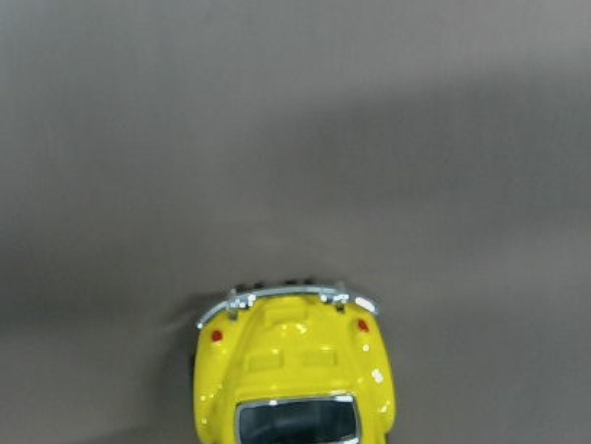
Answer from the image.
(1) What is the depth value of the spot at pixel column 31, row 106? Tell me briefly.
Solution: The depth is 15.1 centimetres.
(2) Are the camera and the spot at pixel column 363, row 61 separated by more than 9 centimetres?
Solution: Yes.
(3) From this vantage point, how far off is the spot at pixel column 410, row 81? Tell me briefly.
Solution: It's about 15.6 centimetres away.
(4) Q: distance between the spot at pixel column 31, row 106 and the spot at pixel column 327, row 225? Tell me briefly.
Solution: Approximately 7.4 centimetres.
